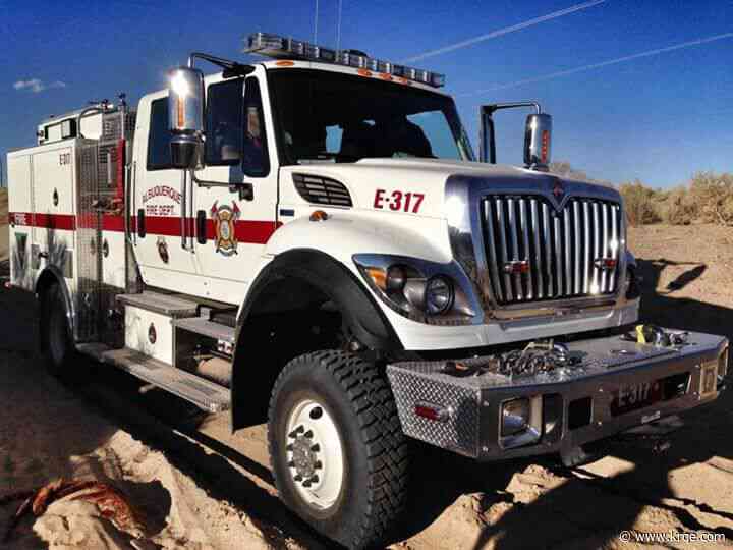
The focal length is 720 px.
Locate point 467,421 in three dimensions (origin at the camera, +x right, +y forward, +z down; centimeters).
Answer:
(43, 307, 62)

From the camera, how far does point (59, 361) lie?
24.5 feet

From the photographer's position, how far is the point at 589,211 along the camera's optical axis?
4266mm

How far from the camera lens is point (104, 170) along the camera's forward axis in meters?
6.65

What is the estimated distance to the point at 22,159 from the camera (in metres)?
8.04

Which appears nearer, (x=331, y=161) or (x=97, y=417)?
(x=331, y=161)

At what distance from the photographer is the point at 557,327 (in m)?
4.03

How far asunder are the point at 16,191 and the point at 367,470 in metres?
6.62

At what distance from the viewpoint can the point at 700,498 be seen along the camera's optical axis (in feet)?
14.3

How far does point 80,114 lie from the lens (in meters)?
7.30

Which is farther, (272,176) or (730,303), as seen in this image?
(730,303)

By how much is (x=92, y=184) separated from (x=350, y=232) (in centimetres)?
404

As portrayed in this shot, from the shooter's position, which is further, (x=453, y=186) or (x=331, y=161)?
(x=331, y=161)

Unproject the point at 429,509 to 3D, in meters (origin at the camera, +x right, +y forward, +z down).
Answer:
(0.37, 4.23, 1.37)

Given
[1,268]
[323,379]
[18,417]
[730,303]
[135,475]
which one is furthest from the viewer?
[1,268]

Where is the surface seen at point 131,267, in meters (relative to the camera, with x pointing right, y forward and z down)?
(-2.11, 6.50, -0.07)

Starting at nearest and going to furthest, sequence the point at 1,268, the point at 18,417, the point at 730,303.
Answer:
the point at 18,417
the point at 730,303
the point at 1,268

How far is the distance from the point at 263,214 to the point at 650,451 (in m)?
3.15

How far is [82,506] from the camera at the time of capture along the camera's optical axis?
12.1 feet

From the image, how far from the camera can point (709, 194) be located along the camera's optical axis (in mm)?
17297

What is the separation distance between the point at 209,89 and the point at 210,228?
100 cm

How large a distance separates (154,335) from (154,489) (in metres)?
1.89

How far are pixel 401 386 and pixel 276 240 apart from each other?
1337 millimetres
